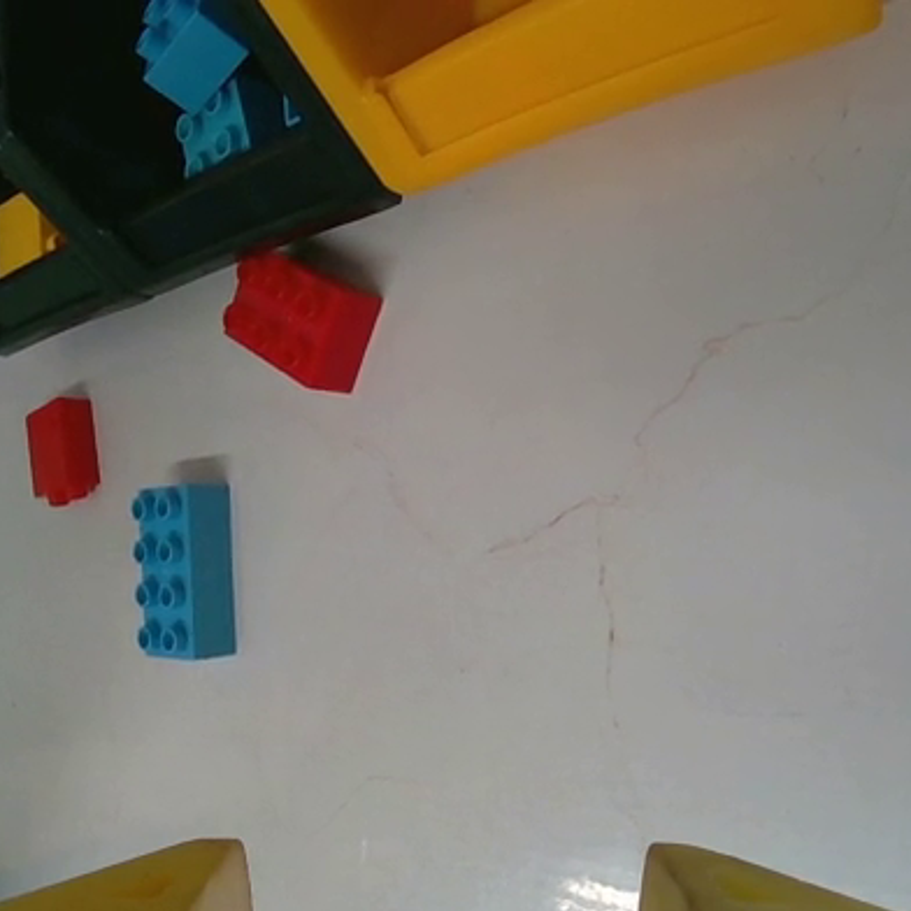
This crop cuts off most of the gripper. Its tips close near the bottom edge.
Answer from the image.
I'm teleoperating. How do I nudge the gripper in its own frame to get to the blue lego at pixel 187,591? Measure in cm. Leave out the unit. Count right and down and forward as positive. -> [-9.2, 8.6, 21.7]
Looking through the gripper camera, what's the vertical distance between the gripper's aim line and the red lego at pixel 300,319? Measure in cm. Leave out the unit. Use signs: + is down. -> -1.2
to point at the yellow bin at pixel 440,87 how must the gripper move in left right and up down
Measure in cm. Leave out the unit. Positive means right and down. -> [-0.1, -7.5]
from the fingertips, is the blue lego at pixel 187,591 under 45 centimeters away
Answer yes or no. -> Yes.
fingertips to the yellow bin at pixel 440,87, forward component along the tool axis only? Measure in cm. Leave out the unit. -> 17.0
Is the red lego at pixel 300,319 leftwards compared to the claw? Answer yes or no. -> Yes.
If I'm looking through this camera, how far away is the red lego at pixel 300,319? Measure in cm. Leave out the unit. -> 28.0
